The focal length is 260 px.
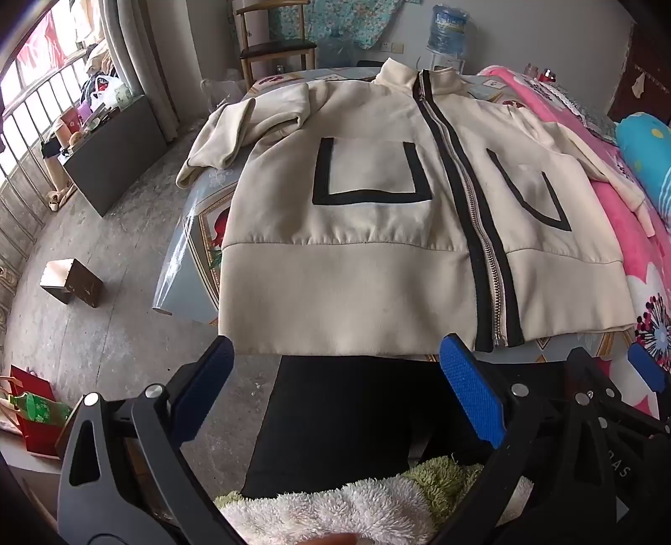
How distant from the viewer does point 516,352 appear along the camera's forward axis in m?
0.179

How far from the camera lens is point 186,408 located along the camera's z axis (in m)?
0.063

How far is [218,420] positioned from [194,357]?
195mm

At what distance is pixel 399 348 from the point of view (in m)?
0.177

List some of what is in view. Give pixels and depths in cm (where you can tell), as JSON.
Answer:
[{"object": "dark cabinet", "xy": [118, 151]}, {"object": "small patterned table", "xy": [197, 235], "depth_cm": 23.8}, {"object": "wooden chair", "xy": [273, 46]}, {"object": "small brown box", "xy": [74, 287]}, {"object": "cream zip-up jacket", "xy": [378, 218], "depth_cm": 22.7}]

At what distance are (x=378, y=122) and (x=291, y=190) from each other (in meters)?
0.197

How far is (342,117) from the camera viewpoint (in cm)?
34.2

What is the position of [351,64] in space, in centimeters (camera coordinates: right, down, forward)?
(9.9, -146.6, 144.9)

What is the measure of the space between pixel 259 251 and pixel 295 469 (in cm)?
21.0

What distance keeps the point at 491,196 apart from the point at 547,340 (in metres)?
0.169

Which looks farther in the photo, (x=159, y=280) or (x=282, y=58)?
(x=282, y=58)

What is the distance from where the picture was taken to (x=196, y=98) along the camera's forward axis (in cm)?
123.1

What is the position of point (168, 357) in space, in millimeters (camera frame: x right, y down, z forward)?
(-510, 275, 621)

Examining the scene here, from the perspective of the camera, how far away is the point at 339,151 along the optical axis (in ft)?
0.966

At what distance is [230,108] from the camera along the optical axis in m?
0.298

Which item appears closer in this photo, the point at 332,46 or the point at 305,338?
the point at 305,338

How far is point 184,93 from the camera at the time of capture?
1187 mm

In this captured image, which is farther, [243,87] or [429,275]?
[243,87]
